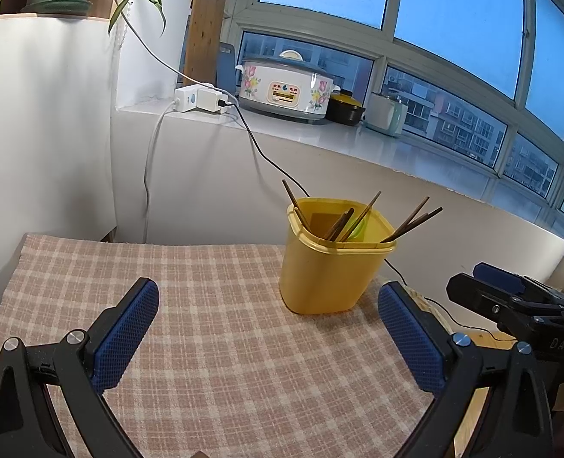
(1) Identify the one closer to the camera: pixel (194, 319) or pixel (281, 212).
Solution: pixel (194, 319)
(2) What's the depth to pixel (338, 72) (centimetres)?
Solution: 105.1 centimetres
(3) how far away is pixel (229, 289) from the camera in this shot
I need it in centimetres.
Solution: 38.5 centimetres
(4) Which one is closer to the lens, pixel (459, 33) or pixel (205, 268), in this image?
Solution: pixel (205, 268)
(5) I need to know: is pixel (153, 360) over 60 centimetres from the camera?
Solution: no
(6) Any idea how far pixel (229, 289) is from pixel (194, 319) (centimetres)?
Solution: 7.8 centimetres
